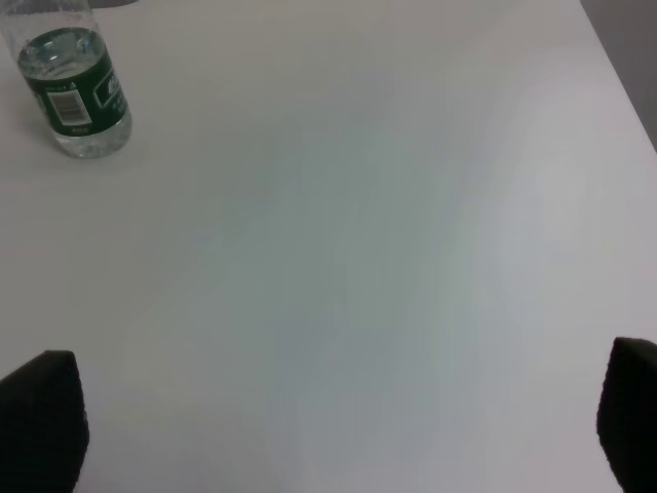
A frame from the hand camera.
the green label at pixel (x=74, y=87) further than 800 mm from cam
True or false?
False
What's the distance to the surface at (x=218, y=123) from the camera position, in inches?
It's about 19.5 in away.
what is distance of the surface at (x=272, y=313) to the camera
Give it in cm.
I'd estimate 37.9 cm.
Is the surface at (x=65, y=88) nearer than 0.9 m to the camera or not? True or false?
True
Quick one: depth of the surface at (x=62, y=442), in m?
Somewhere near 0.110 m.
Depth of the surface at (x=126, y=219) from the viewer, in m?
About 0.430 m from the camera.
